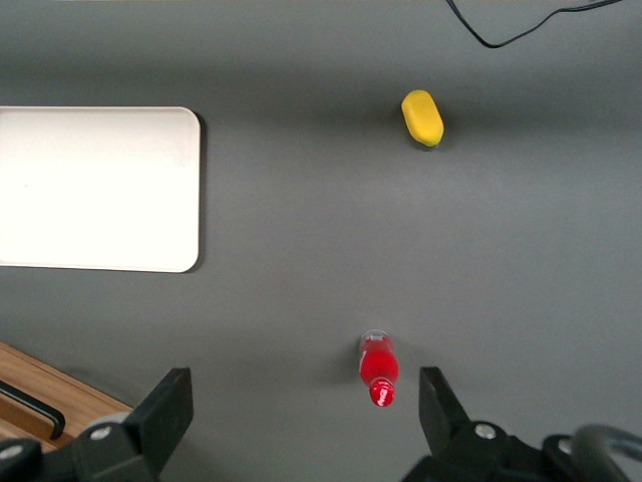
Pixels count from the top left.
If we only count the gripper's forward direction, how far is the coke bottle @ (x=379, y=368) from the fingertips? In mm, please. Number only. 318
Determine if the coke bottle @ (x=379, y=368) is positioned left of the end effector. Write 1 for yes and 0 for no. 0
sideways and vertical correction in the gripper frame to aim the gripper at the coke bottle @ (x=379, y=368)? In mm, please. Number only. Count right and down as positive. (76, 149)
